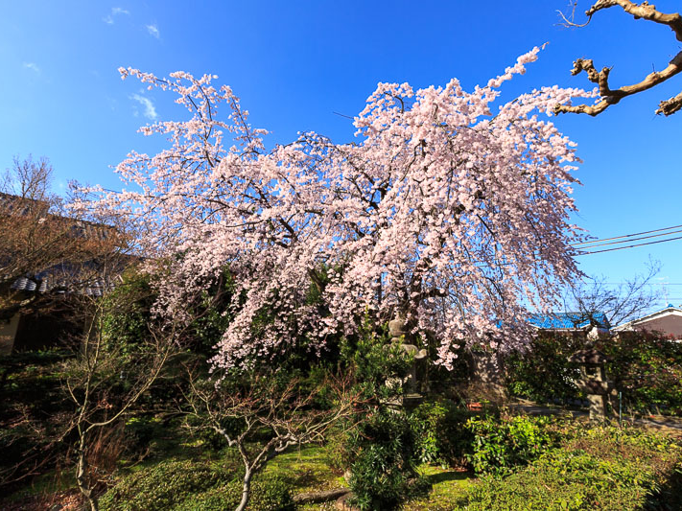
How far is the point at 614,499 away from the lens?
3284 millimetres

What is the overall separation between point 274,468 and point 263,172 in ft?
19.6

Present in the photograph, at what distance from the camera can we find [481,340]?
8.96m

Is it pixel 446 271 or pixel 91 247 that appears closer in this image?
pixel 446 271

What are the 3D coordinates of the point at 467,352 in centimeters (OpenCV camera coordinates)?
(446, 340, 1144)

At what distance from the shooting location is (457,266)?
19.5ft

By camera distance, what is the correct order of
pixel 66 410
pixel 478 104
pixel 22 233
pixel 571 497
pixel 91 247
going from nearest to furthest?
1. pixel 571 497
2. pixel 478 104
3. pixel 66 410
4. pixel 22 233
5. pixel 91 247

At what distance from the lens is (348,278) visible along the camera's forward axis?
688 centimetres

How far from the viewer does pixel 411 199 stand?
5.84 metres

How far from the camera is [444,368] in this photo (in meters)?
11.6

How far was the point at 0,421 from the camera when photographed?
22.1 feet

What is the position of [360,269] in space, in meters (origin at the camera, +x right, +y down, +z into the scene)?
(0.36, 0.26, 6.06)

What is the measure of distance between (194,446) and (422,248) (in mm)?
6400

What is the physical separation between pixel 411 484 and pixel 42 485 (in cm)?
640

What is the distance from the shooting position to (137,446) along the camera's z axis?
6.79 meters

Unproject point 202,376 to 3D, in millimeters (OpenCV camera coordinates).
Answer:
(-3696, 3231, 8721)

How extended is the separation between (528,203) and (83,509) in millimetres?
8087

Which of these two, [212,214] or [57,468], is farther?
[212,214]

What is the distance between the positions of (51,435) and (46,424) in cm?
36

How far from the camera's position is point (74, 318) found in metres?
10.6

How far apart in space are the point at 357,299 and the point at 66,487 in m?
6.07

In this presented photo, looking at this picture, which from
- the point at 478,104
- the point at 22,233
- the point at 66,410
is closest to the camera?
the point at 478,104

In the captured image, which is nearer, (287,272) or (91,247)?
(287,272)
